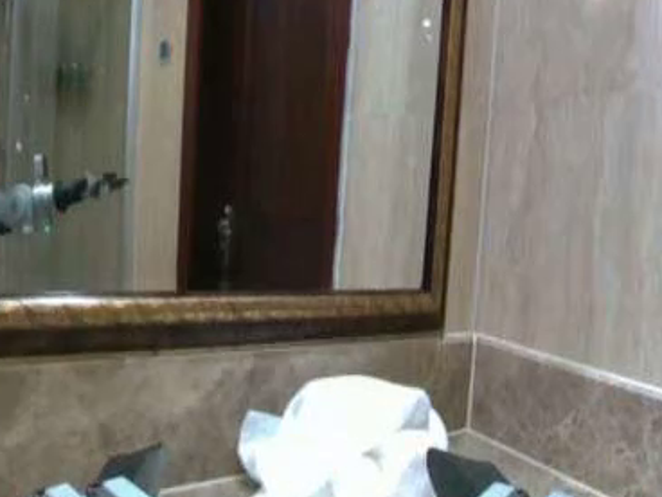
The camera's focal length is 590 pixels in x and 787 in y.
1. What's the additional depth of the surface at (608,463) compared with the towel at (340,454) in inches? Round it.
8
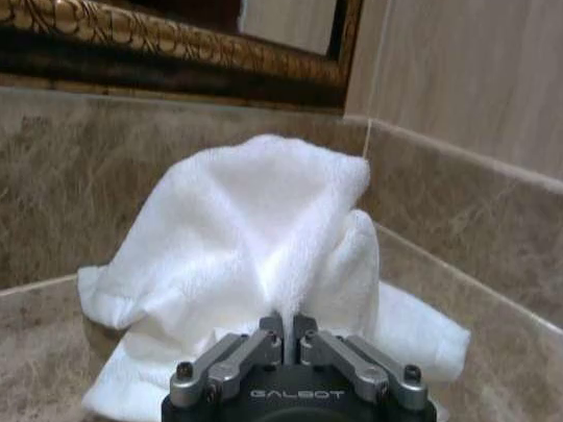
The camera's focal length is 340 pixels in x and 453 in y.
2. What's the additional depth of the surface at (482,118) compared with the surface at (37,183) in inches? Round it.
8
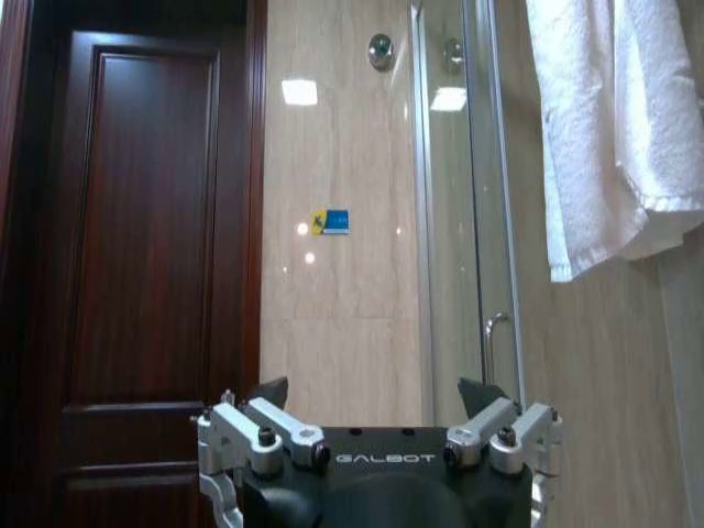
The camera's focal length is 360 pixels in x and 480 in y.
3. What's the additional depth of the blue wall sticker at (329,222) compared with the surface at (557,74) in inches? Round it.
28
